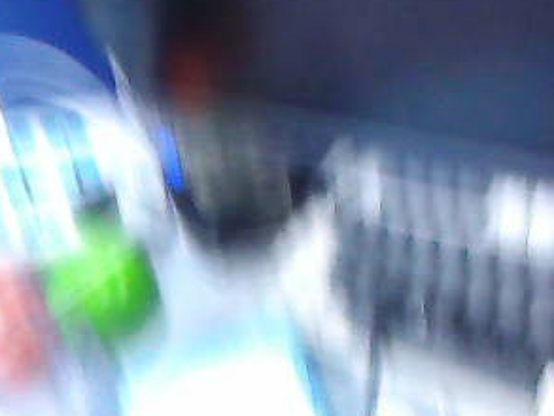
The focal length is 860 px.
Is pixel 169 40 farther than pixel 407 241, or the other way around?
pixel 407 241

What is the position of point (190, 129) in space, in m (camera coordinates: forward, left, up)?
(0.617, 0.063, 0.057)

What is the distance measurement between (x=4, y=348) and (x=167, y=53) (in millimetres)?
262

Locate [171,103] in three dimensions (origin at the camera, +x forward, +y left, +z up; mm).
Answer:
(494, 61, 61)

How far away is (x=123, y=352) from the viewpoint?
623 mm

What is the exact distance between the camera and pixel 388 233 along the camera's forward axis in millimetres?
558

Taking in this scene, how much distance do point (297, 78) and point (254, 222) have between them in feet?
0.792

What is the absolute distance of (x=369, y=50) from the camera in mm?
360

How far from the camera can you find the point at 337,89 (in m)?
0.393

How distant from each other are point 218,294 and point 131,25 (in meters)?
0.245

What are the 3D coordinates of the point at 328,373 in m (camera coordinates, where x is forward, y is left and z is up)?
(0.550, -0.032, -0.104)

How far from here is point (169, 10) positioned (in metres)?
0.419

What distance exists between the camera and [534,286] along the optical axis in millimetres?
494

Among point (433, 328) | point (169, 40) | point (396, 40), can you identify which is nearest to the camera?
point (396, 40)

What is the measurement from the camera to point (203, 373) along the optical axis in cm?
53.1

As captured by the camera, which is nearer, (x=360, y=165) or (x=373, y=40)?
(x=373, y=40)

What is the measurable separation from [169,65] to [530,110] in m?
0.203

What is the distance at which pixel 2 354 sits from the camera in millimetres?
592

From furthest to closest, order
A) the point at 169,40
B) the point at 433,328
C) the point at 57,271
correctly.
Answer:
the point at 57,271 > the point at 433,328 > the point at 169,40

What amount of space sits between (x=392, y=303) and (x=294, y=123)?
14.7cm

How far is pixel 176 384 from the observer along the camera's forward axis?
0.533 m

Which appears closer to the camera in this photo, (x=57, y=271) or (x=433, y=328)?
(x=433, y=328)

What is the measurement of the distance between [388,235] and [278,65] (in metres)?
0.190
